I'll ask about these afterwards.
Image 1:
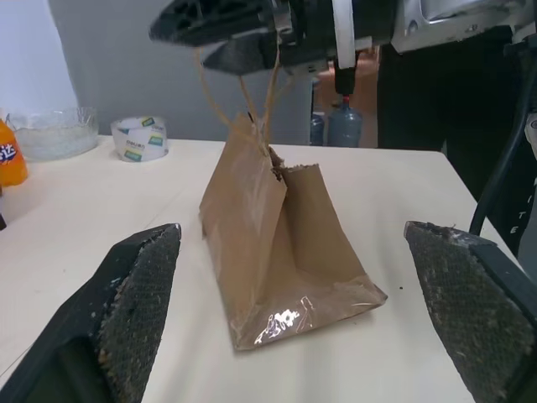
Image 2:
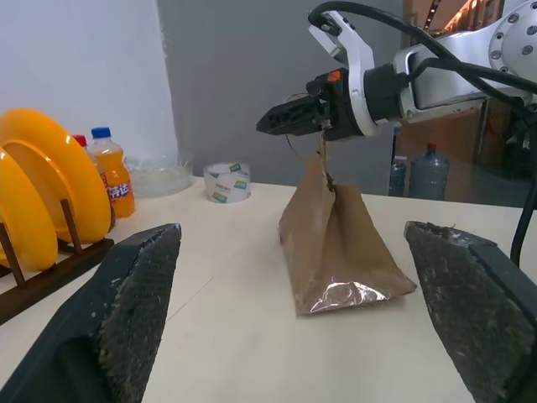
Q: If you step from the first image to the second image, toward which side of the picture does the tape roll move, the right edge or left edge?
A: right edge
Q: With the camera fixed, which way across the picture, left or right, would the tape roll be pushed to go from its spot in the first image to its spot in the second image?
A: right
